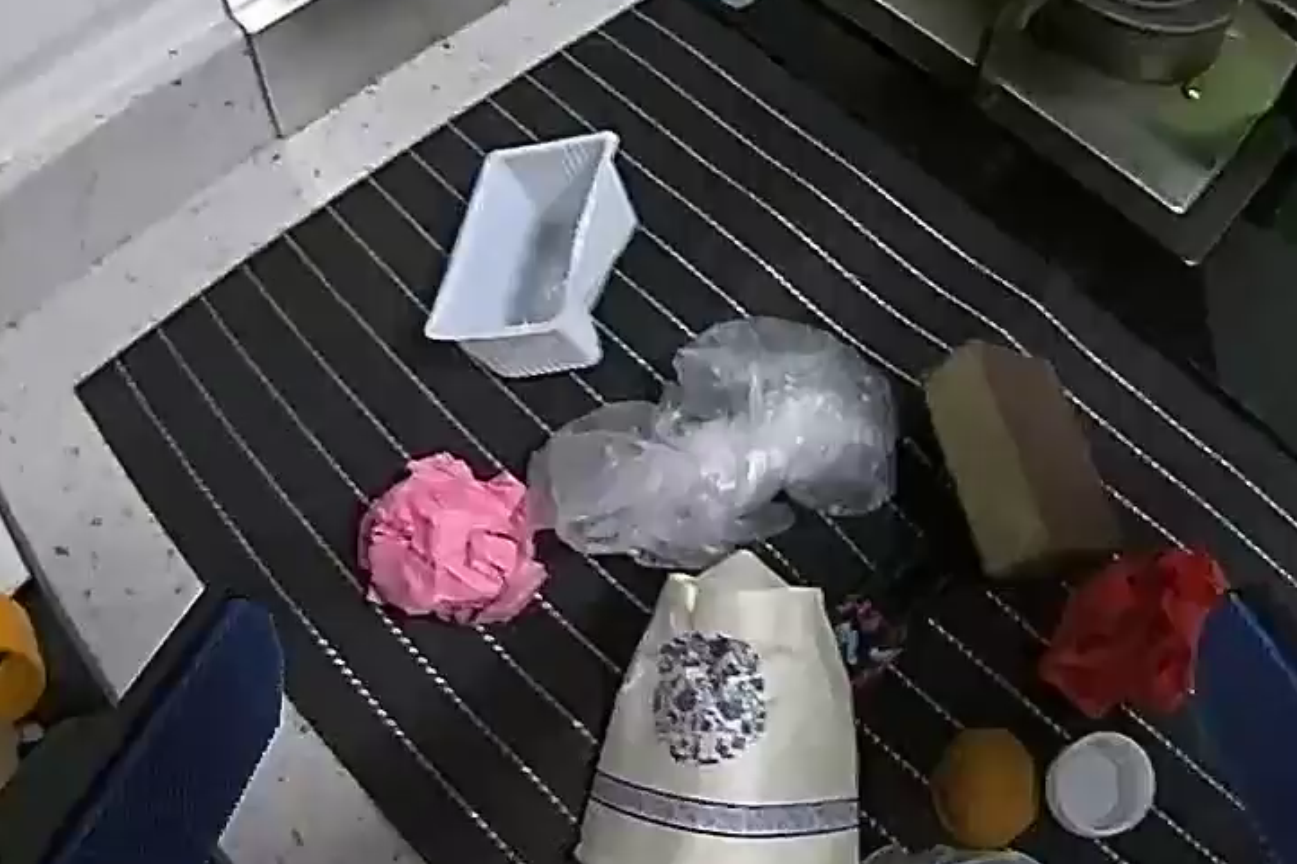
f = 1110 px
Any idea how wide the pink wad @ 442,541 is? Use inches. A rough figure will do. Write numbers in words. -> Two inches.
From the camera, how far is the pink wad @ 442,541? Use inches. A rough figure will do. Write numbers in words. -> Eleven inches.
